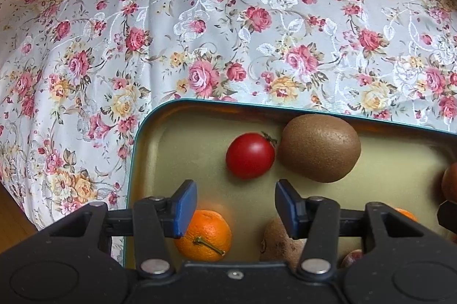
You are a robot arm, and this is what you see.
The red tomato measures 0.037 meters across.
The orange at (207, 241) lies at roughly 0.183 meters from the camera.
